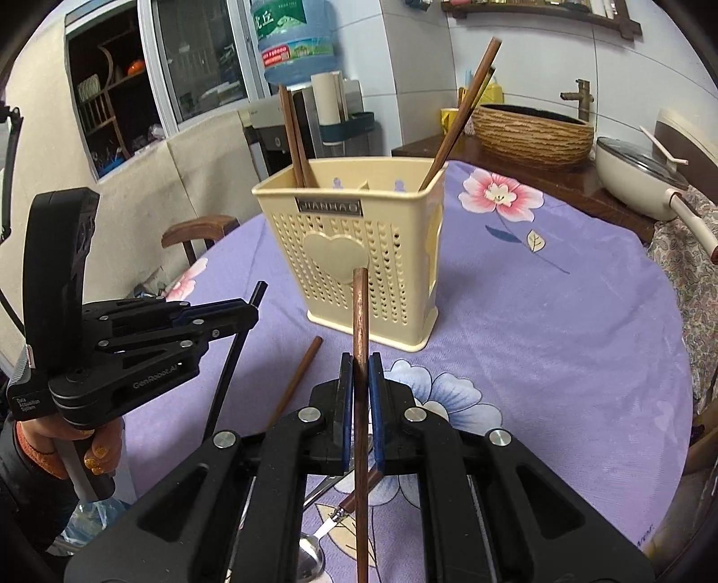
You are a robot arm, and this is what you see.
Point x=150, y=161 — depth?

69.5 centimeters

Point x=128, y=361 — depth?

9.0 centimeters

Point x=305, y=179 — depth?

23.9 centimeters

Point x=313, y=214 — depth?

18.8 centimeters

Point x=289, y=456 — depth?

6.1 centimeters

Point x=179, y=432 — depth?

20.8 centimeters

